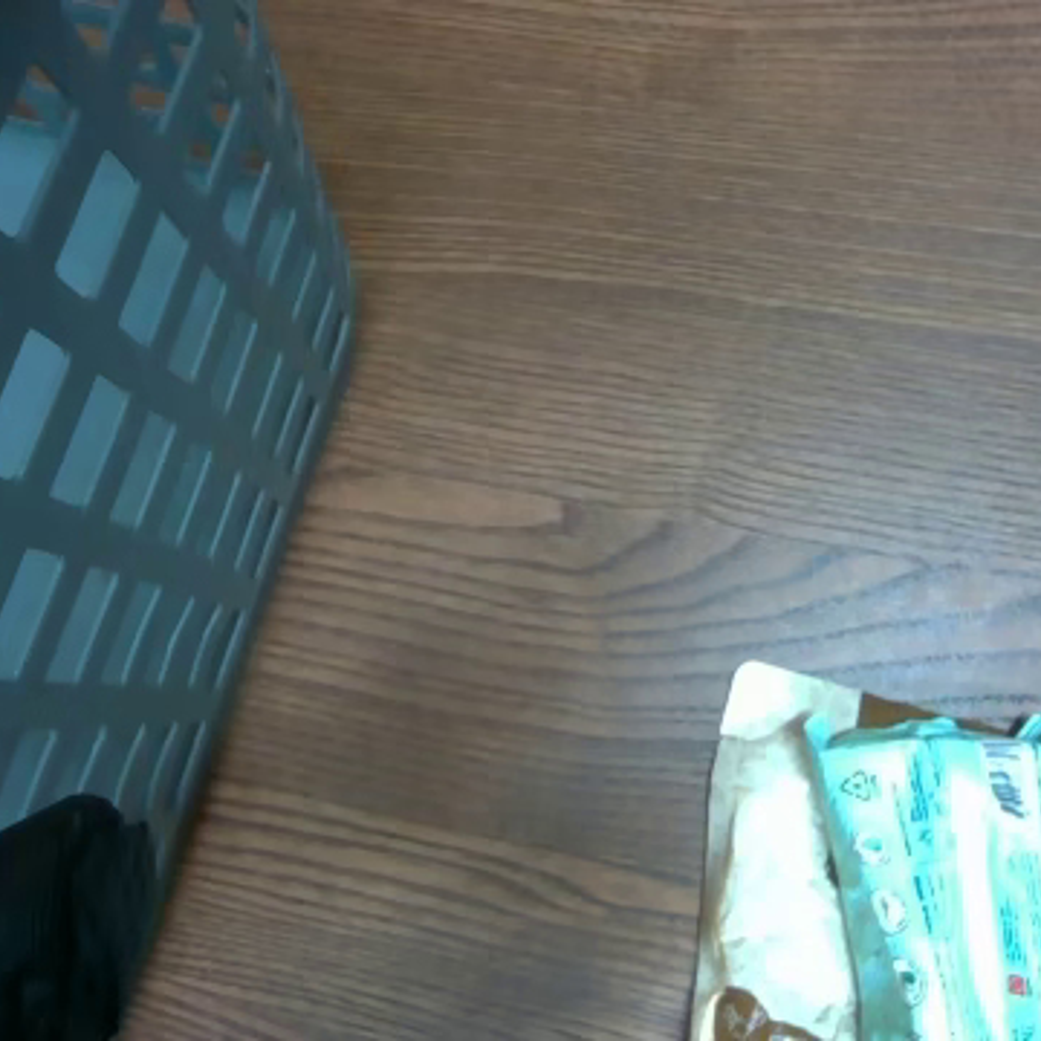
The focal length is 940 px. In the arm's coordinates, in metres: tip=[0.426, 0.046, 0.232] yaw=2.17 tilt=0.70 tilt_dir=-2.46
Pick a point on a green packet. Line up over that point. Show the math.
Green packet: pixel (944, 796)
Where the gripper would land: (624, 786)
Error right in the image ~ 0.097 m
Error up in the image ~ -0.001 m
Image right, in the arm's axes = (cos(yaw), sin(yaw)) = (cos(2.17), sin(2.17)) = (-0.564, 0.826)
Image up, in the arm's axes = (-sin(yaw), cos(yaw)) = (-0.826, -0.564)
Move = error right * image right + error up * image up = 0.097 * (-0.564, 0.826) + (-0.001) * (-0.826, -0.564) = (-0.054, 0.081) m
Goal = tip + move = (0.426, 0.046) + (-0.054, 0.081) = (0.372, 0.127) m
Distance to move = sqrt((-0.054)**2 + 0.081**2) = 0.097 m
Already lined up (within 0.02 m)? 0.097 >= 0.02, so no
